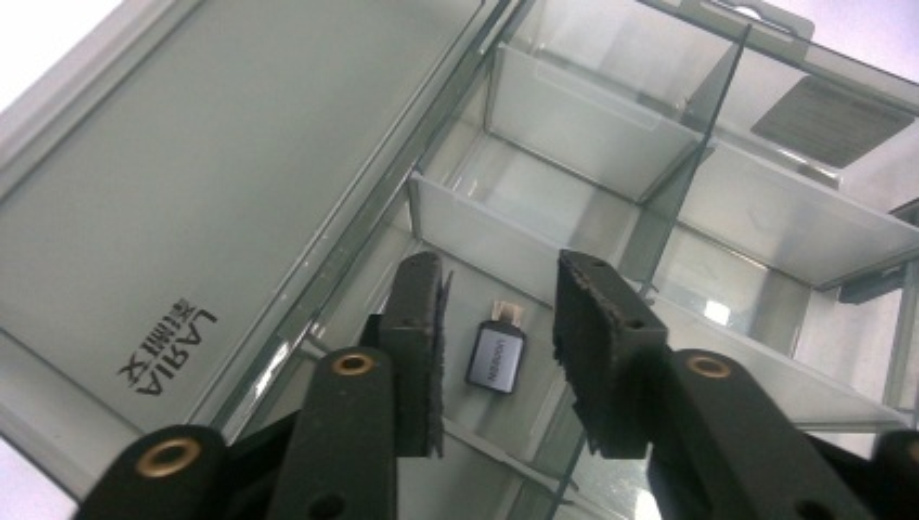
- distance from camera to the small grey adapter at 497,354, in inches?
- Looks like 5.5 in.
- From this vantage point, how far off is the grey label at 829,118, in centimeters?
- It's about 15.3 cm away.
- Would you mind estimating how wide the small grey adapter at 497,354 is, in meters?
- About 0.013 m, judging by the image.
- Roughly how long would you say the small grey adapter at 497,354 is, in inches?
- I'd guess 1.1 in.
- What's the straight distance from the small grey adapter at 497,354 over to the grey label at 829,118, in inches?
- Close to 5.2 in.
